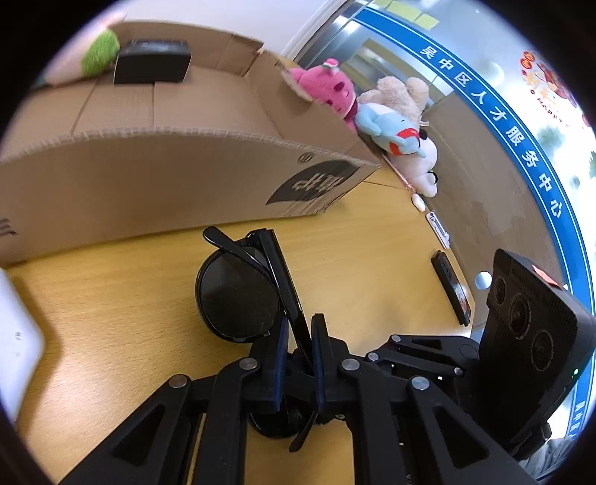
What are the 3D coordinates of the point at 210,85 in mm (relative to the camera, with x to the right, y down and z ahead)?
(-131, -254, 247)

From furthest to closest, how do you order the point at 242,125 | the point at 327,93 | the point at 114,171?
1. the point at 327,93
2. the point at 242,125
3. the point at 114,171

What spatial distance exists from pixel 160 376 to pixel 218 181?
11.3 cm

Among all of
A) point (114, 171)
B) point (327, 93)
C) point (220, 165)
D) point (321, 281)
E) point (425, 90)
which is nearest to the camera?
point (114, 171)

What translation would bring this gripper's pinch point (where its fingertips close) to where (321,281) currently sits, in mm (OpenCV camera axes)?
(20, -14, 74)

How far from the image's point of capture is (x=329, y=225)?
25.1cm

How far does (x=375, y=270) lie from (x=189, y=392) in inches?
9.56

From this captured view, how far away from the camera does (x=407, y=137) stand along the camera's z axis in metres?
0.407

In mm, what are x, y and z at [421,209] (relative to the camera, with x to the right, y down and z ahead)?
(305, -124, 509)

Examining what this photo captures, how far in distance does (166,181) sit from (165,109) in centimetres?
17.0

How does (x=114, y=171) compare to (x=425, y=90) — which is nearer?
(x=114, y=171)

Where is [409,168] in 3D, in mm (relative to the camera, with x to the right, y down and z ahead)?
(285, -232, 512)

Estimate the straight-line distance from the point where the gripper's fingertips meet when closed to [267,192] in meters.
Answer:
0.084

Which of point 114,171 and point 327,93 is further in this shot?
point 327,93

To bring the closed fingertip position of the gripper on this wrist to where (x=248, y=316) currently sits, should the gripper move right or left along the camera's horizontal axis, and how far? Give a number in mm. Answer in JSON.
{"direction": "left", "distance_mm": 26}

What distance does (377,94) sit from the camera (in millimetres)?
476

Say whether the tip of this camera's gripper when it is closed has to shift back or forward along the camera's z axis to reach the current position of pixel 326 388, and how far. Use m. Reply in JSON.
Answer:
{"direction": "back", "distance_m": 0.061}

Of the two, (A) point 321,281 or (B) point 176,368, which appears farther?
(A) point 321,281

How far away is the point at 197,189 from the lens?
0.111m

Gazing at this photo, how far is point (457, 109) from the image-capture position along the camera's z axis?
458mm

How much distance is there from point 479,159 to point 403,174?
0.262 meters

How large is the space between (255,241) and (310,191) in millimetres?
76

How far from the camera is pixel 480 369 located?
10.2 cm

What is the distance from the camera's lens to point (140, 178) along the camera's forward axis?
81mm

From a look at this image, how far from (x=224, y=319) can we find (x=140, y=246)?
0.251 ft

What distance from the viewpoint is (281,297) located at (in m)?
0.117

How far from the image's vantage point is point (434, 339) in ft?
0.471
